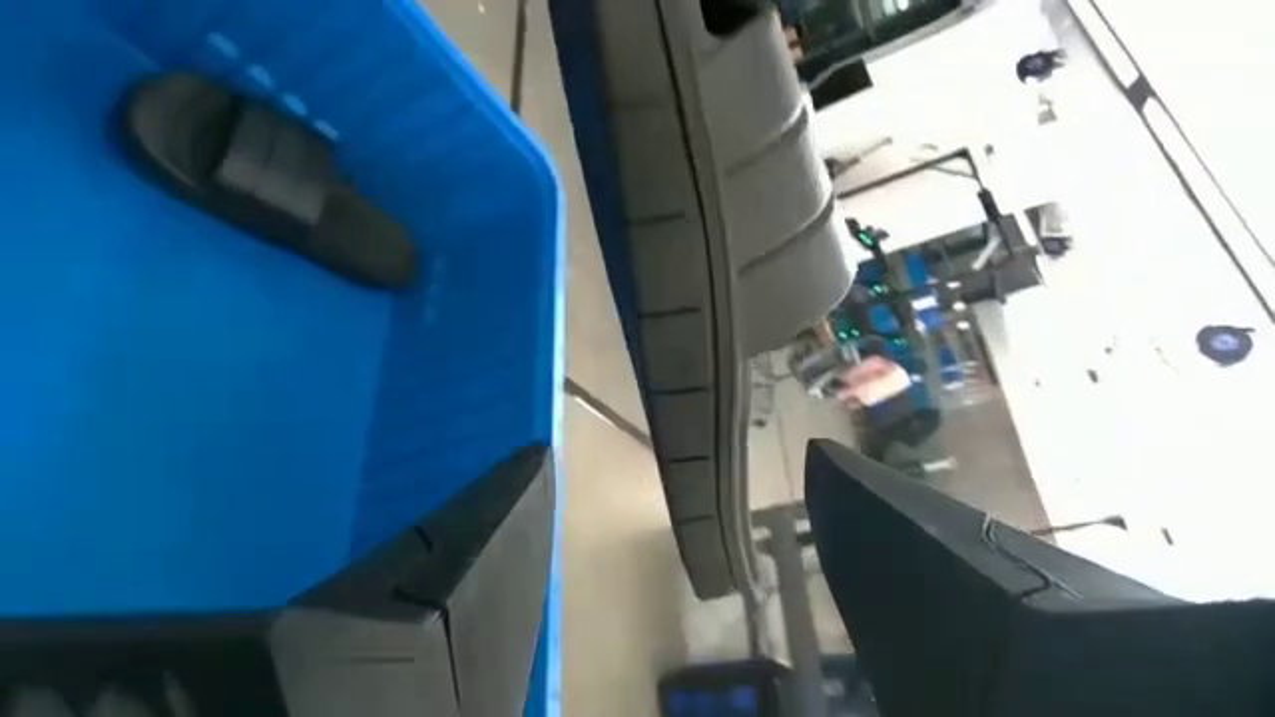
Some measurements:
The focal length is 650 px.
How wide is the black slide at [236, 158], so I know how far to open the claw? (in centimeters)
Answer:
about 9.9 cm
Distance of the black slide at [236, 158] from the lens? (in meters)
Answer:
about 0.483 m
